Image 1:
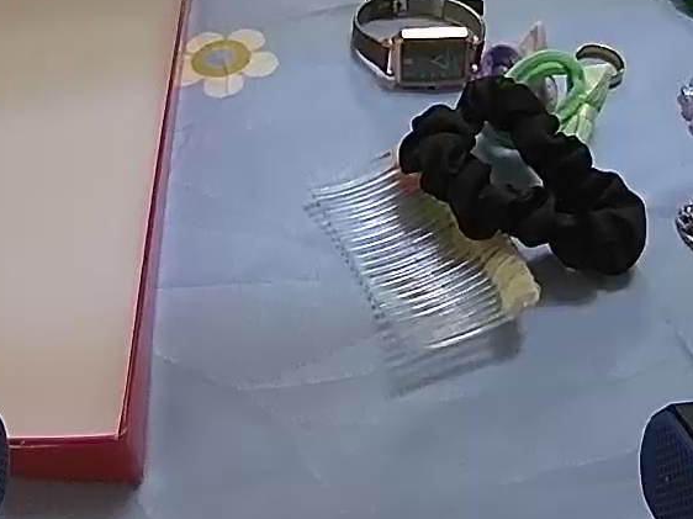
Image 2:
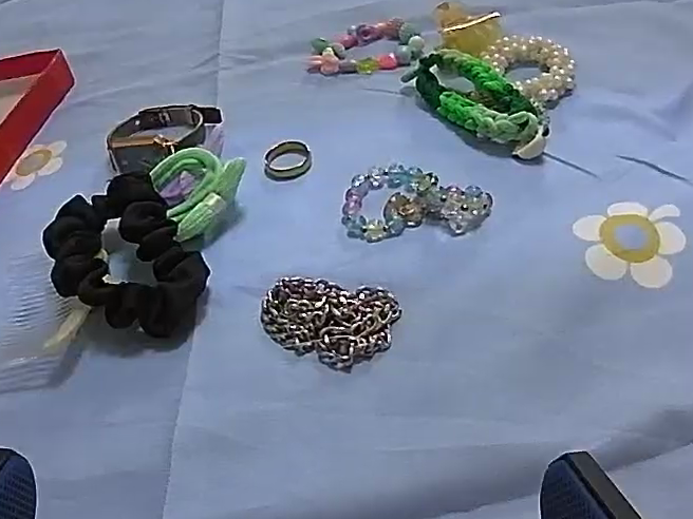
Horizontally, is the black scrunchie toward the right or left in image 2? Left
